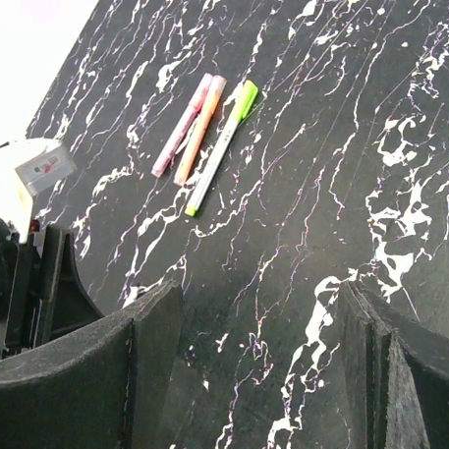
Tell me if the green cap at pixel (249, 93) is further right than the fingers. Answer yes or no.
No

Distance the end effector must still advance to draw even with the green cap at pixel (249, 93)?
Approx. 28.4 centimeters

